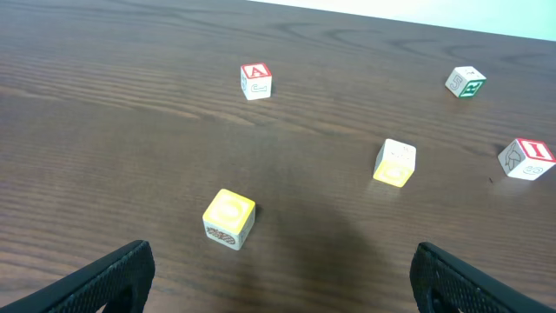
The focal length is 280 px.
Q1. How far forward is the yellow block located at (228,211), measured from the fingertips along where the gripper points? No need to be exact. Don't use digits.
A1. Ten centimetres

Q2. Tell me the sideways distance I'd have to cover to line up with the yellow block located at (228,211). No need to be exact. Don't use digits.
A2. Four centimetres to the left

